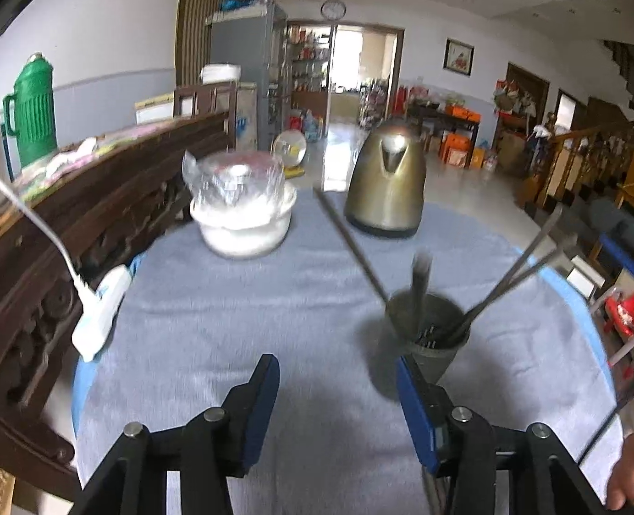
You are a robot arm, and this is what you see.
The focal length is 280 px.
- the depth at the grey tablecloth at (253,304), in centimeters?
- 38.6 centimeters
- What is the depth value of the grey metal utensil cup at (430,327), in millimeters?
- 255 millimeters
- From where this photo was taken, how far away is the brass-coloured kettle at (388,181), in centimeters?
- 47.7 centimeters
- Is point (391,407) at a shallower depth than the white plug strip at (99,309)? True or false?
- True
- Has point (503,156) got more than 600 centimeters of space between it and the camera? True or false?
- False
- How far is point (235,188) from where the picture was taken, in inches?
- 15.9 inches
